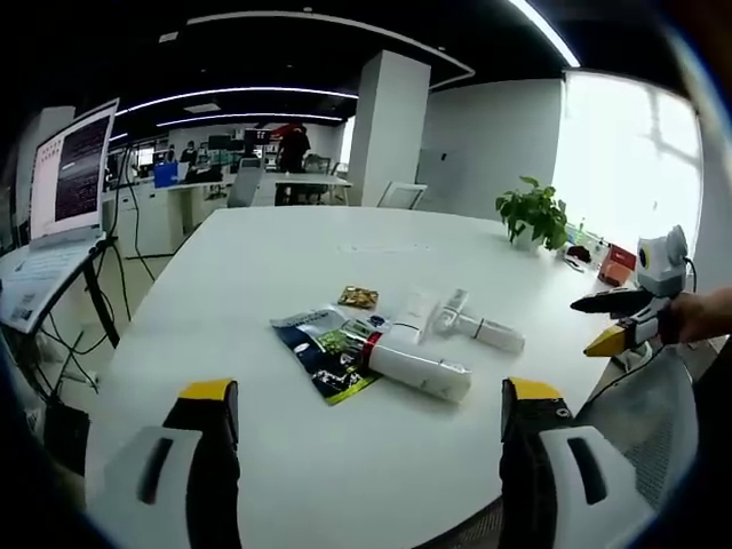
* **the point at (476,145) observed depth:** 269 centimeters
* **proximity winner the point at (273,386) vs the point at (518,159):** The point at (273,386)
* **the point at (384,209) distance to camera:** 123 centimeters
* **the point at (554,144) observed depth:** 176 centimeters
